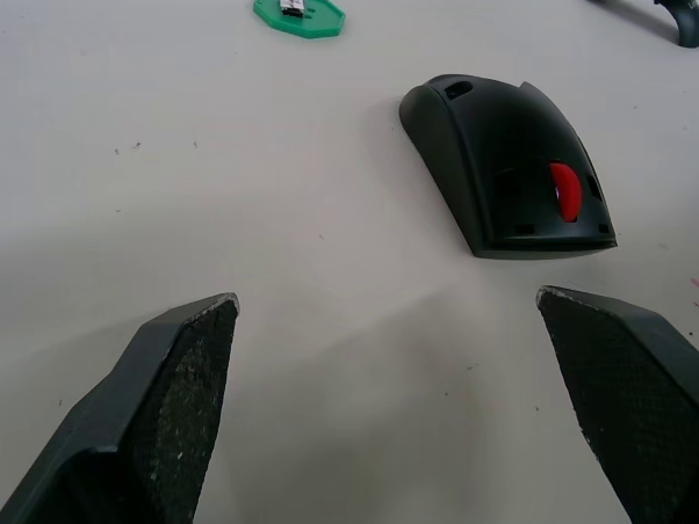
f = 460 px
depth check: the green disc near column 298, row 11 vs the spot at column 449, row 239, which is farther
the green disc near column 298, row 11

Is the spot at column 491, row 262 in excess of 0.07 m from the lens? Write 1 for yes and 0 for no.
1

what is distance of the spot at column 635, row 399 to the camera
0.069 m

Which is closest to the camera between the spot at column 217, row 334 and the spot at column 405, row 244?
the spot at column 217, row 334

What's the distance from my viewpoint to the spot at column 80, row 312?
0.105 m

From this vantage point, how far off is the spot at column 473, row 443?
0.108 m

